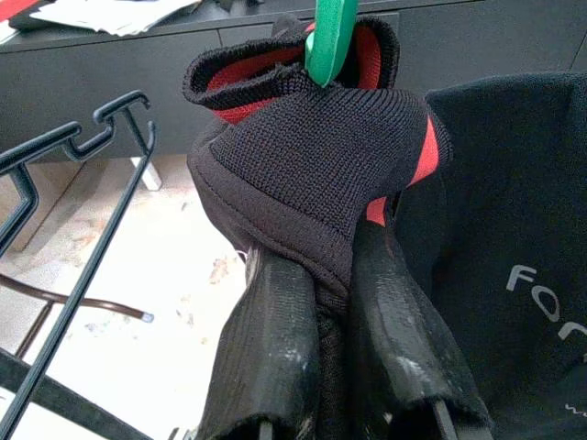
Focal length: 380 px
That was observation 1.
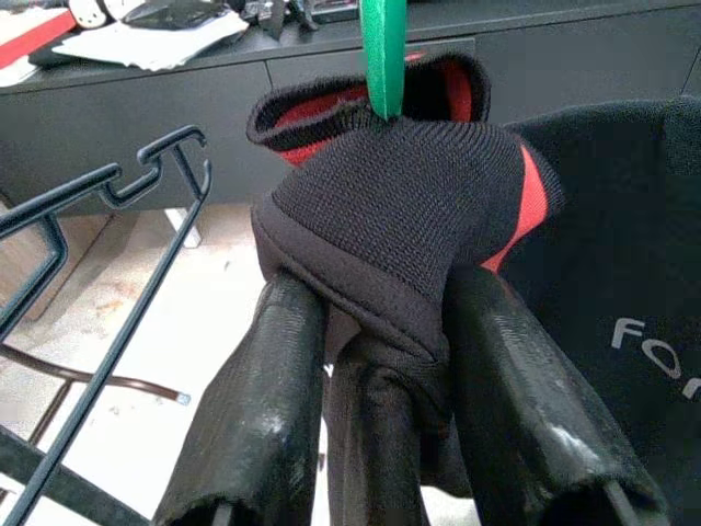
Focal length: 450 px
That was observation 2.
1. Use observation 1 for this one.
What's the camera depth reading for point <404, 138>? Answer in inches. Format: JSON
{"answer_in": 3.1}
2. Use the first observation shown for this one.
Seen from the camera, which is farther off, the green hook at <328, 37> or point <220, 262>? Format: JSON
{"answer": "point <220, 262>"}
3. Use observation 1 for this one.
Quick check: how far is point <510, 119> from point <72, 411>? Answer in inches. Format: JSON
{"answer_in": 16.0}
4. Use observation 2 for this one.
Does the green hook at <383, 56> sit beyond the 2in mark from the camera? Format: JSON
{"answer": true}
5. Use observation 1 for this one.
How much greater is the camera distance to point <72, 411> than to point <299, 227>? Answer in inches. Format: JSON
{"answer_in": 10.4}
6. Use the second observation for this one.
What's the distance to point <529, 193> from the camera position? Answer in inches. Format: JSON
{"answer_in": 3.7}
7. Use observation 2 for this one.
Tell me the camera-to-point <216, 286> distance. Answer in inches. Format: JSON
{"answer_in": 45.1}
